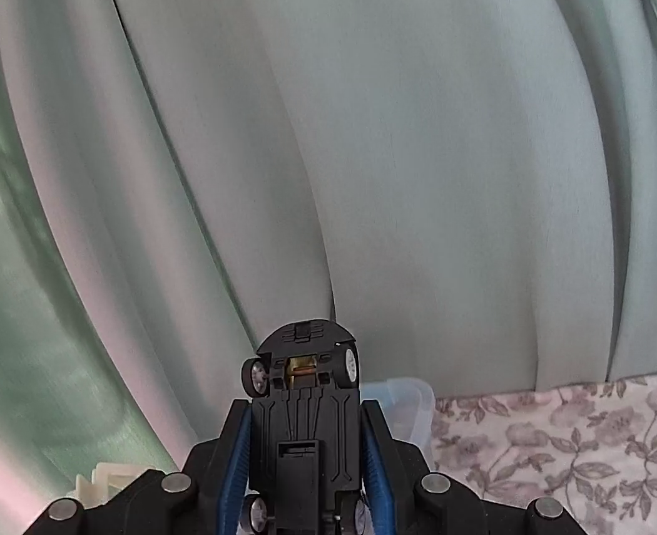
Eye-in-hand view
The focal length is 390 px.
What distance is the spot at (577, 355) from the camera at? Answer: The spot at (577, 355) sits 16 inches from the camera.
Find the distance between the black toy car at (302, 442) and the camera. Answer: Seen from the camera, the black toy car at (302, 442) lies at a depth of 4 inches.
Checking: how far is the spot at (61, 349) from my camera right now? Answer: The range from the camera to the spot at (61, 349) is 13 inches.
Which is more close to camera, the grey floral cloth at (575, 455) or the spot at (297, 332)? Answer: Weighing the grey floral cloth at (575, 455) against the spot at (297, 332) for camera distance, the nearer is the spot at (297, 332).
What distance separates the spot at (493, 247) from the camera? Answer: Measured from the camera, the spot at (493, 247) is 15 inches away.
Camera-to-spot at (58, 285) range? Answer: The scene depth at the spot at (58, 285) is 13 inches.
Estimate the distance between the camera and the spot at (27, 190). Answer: The distance from the camera to the spot at (27, 190) is 12 inches.
